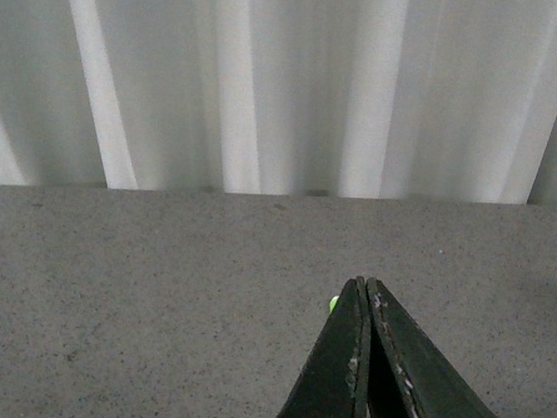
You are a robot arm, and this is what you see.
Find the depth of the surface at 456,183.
I'd say 64.8 cm.
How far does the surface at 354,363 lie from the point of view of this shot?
Maybe 7.4 cm.
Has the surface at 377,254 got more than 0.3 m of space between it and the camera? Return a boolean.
true
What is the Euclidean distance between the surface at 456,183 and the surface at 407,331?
It's about 60.9 cm.
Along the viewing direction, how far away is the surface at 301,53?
It's roughly 54.0 cm from the lens.
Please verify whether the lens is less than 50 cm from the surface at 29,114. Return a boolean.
false
